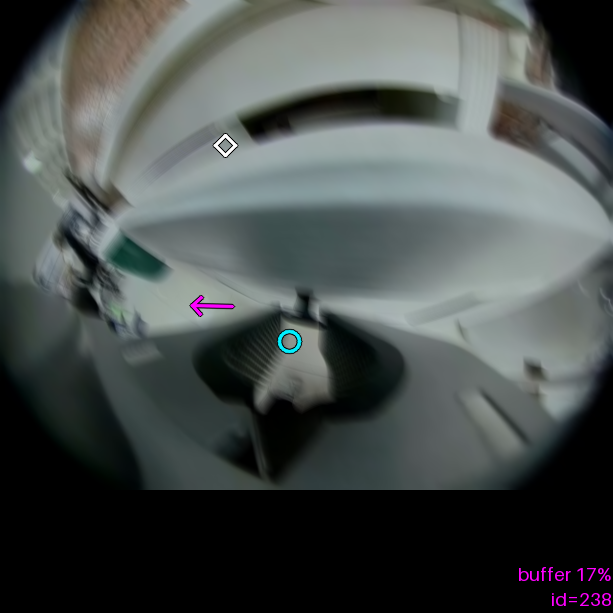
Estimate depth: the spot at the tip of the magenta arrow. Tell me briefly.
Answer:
It's roughly 68.8 cm from the lens.
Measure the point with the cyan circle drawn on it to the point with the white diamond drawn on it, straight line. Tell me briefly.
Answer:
I get 61.7 cm.
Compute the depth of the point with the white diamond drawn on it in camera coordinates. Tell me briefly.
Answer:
About 17.5 cm from the camera.
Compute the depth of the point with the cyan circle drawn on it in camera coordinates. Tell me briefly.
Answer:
Roughly 48.5 cm.
